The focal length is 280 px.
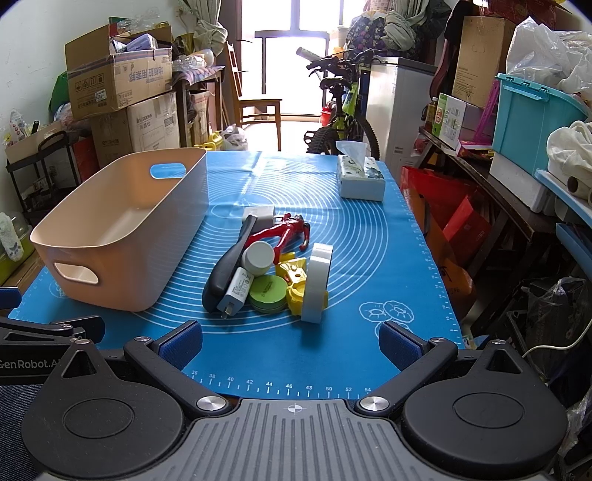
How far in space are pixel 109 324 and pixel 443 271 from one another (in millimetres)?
825

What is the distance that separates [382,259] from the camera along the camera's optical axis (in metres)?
0.40

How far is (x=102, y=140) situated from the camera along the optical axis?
2.931 ft

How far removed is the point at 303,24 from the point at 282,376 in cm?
335.3

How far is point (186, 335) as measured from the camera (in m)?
0.11

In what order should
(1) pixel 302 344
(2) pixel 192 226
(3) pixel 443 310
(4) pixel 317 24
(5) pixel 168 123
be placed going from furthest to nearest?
(4) pixel 317 24 → (5) pixel 168 123 → (2) pixel 192 226 → (3) pixel 443 310 → (1) pixel 302 344

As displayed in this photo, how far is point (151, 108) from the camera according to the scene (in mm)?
946

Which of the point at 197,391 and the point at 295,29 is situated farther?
the point at 295,29

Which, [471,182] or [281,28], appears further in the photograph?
[281,28]

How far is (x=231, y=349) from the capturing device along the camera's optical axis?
277 mm

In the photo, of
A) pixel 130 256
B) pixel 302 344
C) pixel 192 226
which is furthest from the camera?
pixel 192 226

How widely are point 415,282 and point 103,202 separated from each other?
53.1 centimetres

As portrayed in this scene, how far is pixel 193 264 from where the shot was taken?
0.38m

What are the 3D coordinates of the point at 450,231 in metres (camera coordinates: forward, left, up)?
(0.899, -0.566, 0.108)

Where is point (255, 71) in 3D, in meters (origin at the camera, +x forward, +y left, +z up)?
(2.587, 0.459, 2.141)

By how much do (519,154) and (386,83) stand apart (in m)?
1.11

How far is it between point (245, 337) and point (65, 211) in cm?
33.6

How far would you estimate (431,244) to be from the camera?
761 mm

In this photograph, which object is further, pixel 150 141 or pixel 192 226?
pixel 150 141

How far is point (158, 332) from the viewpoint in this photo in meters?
0.28

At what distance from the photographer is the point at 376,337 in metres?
0.29

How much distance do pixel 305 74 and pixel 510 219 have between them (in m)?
2.93

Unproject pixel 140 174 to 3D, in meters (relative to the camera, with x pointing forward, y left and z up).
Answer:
(0.461, 0.302, 0.168)
